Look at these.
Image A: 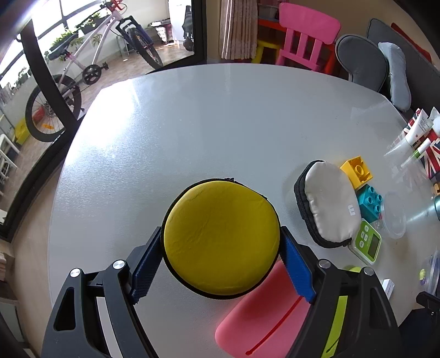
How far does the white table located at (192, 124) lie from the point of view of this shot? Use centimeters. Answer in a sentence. The distance from the camera to the white table located at (192, 124) comes out to 19.5 centimeters.
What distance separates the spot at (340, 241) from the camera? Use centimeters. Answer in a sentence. Along the camera's viewing axis, the spot at (340, 241) is 11.3 centimeters out.
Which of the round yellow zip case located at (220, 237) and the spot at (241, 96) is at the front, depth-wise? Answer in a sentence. Between the round yellow zip case located at (220, 237) and the spot at (241, 96), the one closer to the camera is the round yellow zip case located at (220, 237).
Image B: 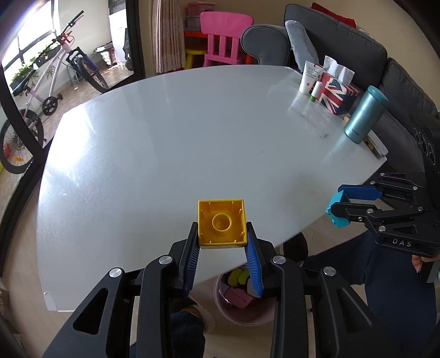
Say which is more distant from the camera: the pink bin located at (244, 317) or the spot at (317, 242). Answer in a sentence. Ranking the pink bin located at (244, 317) and the spot at (317, 242) by depth, the farther comes out as the spot at (317, 242).
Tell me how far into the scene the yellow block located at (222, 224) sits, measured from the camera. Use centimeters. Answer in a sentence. The yellow block located at (222, 224) is at a depth of 11.3 centimeters.
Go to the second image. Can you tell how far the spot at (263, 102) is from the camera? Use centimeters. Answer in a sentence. The camera sees the spot at (263, 102) at a depth of 36.5 centimeters.
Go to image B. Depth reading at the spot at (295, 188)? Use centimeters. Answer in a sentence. Relative to the camera, the spot at (295, 188) sits at a depth of 24.8 centimeters.
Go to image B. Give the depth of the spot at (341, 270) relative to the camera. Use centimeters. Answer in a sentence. Seen from the camera, the spot at (341, 270) lies at a depth of 30.2 centimeters.
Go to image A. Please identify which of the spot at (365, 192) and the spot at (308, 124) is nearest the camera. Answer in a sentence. In the depth comparison of the spot at (365, 192) and the spot at (308, 124), the closer one is the spot at (365, 192).
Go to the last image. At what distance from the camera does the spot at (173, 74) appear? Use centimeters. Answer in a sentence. The spot at (173, 74) has a depth from the camera of 41.9 centimeters.
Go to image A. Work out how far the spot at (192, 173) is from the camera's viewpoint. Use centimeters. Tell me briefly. The scene depth at the spot at (192, 173) is 16.4 centimeters.
